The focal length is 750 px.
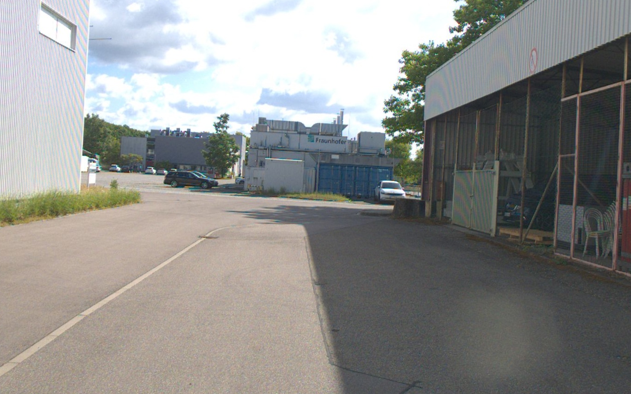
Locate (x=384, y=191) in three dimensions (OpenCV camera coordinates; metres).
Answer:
(5.06, -0.39, 54.52)

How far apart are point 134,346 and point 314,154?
53.3 metres

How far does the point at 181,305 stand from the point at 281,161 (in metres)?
50.4

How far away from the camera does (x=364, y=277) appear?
11.7 metres

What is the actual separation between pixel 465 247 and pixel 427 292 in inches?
311

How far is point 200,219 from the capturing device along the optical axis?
81.4 ft

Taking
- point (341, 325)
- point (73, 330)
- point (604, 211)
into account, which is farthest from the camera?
point (604, 211)

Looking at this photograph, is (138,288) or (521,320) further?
(138,288)

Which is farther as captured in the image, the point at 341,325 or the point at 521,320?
the point at 521,320

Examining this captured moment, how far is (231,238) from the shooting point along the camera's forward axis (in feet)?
62.2

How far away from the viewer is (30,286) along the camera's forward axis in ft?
31.5

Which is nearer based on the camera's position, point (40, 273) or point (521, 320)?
point (521, 320)

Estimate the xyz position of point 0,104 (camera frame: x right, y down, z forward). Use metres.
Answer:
(-9.45, -2.65, 22.18)

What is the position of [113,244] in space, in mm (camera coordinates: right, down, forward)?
(-4174, 940, 15418)

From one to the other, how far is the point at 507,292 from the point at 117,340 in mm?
5961

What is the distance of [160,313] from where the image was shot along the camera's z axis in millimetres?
8232

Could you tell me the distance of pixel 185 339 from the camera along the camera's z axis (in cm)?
696

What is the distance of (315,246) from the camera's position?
1684cm

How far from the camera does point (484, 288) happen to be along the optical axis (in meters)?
11.0

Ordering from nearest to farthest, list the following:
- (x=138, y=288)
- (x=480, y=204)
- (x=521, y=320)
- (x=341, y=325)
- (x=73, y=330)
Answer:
(x=73, y=330) → (x=341, y=325) → (x=521, y=320) → (x=138, y=288) → (x=480, y=204)

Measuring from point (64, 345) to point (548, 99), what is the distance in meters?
28.0

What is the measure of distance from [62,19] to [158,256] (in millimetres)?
17135

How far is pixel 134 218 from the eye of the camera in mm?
22694
